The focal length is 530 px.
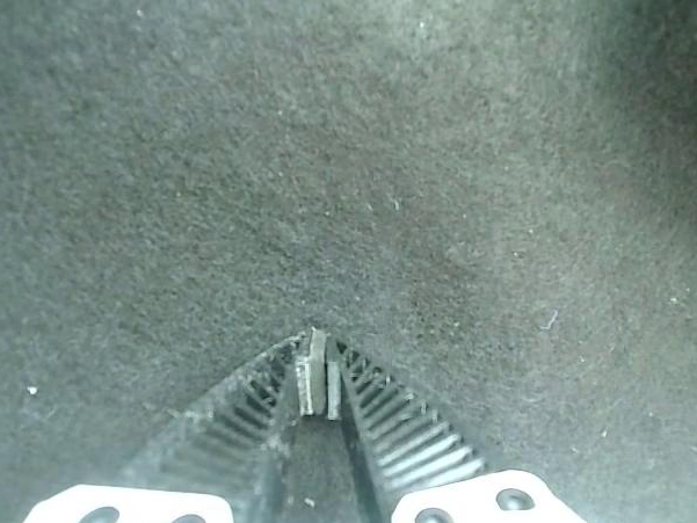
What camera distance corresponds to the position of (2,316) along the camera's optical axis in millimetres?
118

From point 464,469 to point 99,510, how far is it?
58mm

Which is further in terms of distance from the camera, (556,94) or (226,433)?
(556,94)

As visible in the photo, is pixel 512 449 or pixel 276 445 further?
pixel 512 449

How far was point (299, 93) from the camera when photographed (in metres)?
0.11

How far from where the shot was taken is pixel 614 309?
0.440 ft

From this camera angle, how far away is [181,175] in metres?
0.12

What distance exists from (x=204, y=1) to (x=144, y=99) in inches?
0.95

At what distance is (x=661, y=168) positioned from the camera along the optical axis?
0.13 m

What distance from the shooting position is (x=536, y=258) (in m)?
0.13

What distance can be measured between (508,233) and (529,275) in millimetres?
12

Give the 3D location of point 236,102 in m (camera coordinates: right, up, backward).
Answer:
(-0.024, 0.035, -0.114)

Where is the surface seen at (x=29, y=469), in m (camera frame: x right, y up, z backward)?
(-0.076, -0.049, -0.126)

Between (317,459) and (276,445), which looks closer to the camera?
(276,445)

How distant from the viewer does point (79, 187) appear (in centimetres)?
11.5

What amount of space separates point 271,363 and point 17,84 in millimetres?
79

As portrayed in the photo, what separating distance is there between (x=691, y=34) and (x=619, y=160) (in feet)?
0.11

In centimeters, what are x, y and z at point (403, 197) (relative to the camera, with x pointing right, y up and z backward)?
(1.3, 1.5, -12.4)

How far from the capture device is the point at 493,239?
0.13 metres

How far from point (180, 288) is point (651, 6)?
0.12 m

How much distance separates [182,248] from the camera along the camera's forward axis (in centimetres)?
12.1
